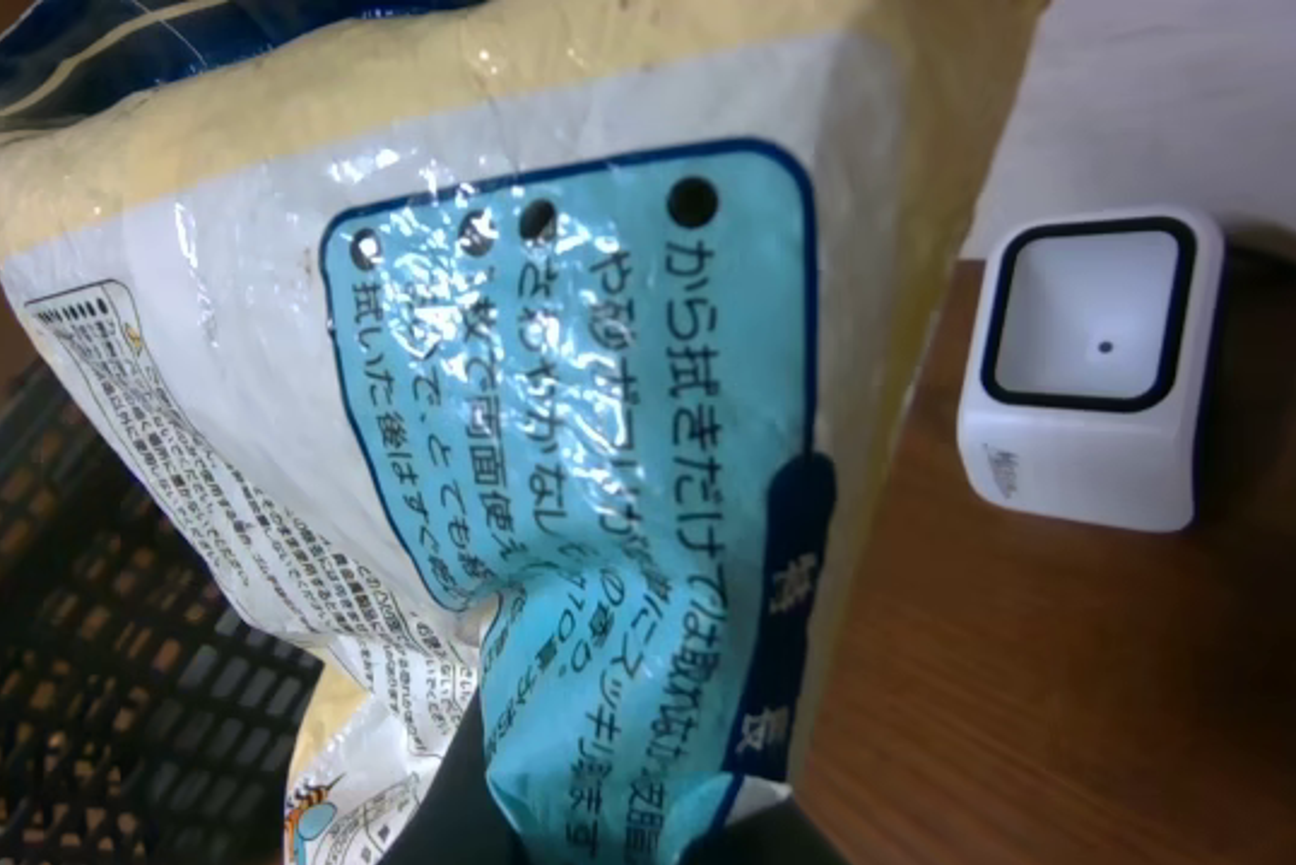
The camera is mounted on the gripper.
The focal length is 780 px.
> Is a small leftward camera yaw a good way to centre the scanner?
A) no
B) yes
A) no
> Splitting the image down the middle, would the right piece hold more or less of the scanner than the left piece?
A) less
B) more
B) more
